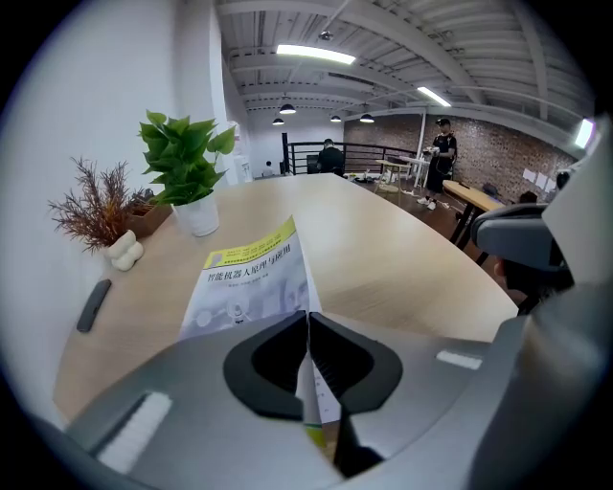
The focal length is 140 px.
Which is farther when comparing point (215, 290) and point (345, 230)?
point (345, 230)

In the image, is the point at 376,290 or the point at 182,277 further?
the point at 182,277

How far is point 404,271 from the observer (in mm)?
218

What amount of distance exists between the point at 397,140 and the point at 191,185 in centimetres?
570.9

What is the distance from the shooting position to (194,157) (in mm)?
227

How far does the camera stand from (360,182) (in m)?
3.322

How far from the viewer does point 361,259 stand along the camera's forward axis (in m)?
0.243

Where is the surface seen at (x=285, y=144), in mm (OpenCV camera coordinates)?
(-473, -2495, 3268)

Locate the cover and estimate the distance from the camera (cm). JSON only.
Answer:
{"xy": [251, 279], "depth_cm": 20.1}

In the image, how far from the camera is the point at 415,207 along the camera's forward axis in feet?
7.229

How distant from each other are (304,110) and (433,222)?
5337 mm

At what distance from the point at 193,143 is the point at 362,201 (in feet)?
1.605

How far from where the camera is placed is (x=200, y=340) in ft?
0.414

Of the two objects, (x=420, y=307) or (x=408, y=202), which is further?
(x=408, y=202)

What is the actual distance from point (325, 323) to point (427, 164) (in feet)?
14.558

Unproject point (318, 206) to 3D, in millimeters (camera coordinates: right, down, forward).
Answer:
(42, -107, 429)

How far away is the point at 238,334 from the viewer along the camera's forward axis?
0.136 meters

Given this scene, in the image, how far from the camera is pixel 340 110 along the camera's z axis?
4294 mm
